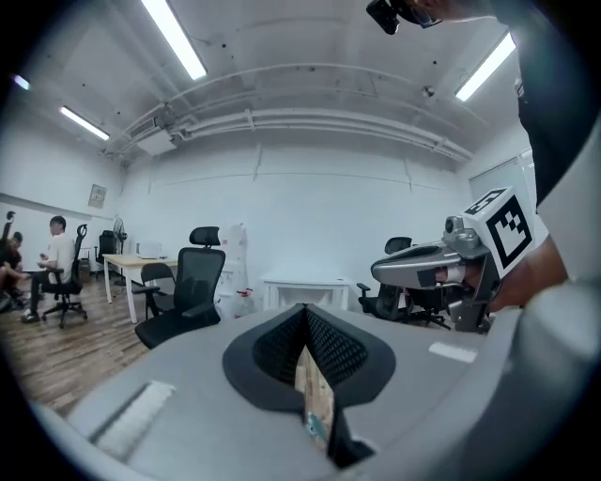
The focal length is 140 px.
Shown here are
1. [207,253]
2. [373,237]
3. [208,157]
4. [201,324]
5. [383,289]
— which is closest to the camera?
[201,324]

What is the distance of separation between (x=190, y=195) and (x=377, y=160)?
3.120m

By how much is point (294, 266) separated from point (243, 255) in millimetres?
702

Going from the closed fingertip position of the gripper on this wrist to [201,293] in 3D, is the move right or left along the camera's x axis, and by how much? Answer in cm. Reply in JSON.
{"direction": "left", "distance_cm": 81.7}

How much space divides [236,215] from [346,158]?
1.859 metres

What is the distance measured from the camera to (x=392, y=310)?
3.878ft

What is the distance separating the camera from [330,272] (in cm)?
180.6

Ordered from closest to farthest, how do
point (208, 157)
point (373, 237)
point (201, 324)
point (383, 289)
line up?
point (201, 324), point (383, 289), point (373, 237), point (208, 157)

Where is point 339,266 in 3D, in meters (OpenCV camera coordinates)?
(0.490, 0.377, 1.829)

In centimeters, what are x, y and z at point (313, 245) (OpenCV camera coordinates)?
(14.0, 10.1, 185.5)

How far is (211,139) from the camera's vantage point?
204.8 centimetres

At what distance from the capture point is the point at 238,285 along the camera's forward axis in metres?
1.653

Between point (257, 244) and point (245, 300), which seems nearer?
point (245, 300)

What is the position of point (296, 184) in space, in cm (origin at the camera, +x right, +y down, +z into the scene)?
(-8.9, -75.3, 192.3)

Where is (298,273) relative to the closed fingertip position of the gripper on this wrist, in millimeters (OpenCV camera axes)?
(-60, 365, 1512)

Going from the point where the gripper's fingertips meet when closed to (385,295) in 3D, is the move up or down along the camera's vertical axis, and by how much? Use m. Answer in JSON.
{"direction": "down", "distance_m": 0.523}

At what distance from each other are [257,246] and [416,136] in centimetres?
282.6

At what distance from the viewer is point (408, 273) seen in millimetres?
125

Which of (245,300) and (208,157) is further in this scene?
(208,157)

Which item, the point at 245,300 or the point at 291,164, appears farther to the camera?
the point at 291,164

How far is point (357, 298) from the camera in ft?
5.837

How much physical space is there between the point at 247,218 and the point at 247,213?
0.068 meters

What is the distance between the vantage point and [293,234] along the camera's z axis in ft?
6.142

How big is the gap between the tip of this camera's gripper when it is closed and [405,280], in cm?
10.1

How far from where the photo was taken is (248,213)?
1.911 metres

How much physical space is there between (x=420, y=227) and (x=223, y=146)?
11.579ft

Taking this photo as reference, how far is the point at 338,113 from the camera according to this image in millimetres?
1388
